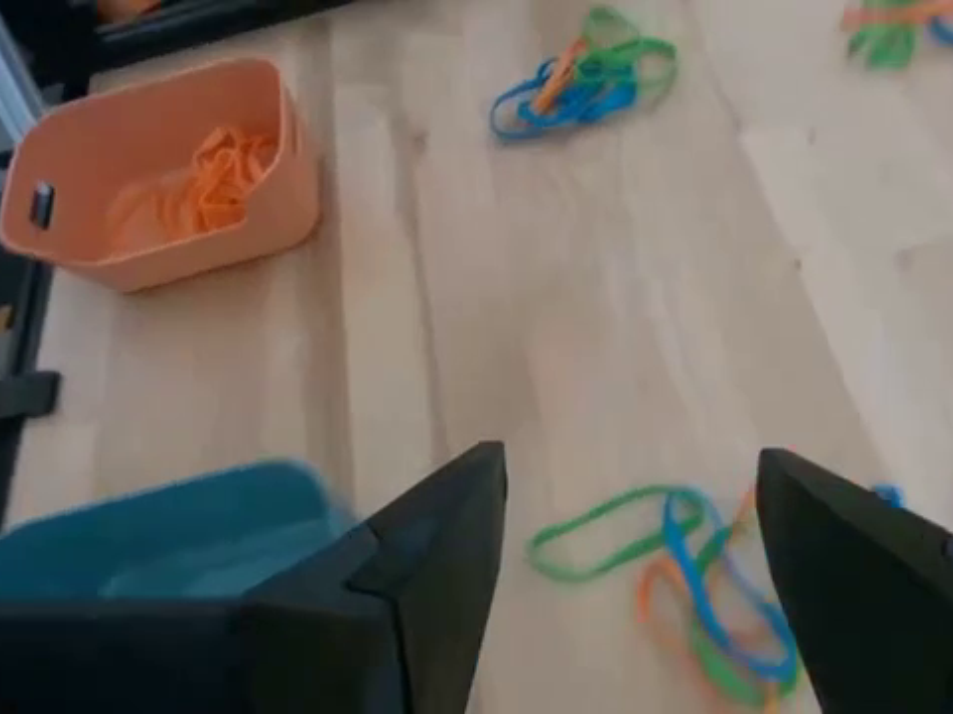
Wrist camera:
(1) How far ahead of the fingertips, along the gripper's axis, is the orange basket at <112, 145>? Use m.
Solution: Approximately 0.304m.
(2) How far ahead of the fingertips, along the gripper's axis, is the blue basket at <191, 538>? Use m.
Solution: Approximately 0.144m.
(3) How far up or down in the gripper frame must the TCP shift to be aligned with the blue basket at <191, 538>? Use m.
Solution: Down: 0.119m.
(4) Quick one: is the orange basket at <112, 145> leftward of the tool tip? Return a boolean.
Solution: True
(5) What is the vertical displacement of the orange basket at <112, 145> from the gripper axis in the tool frame? Use m.
Solution: Up: 0.043m.
(6) Could you work out how far sideways the hand has to go to line up with the blue basket at <191, 538>? Use m.
Solution: Left: 0.183m.
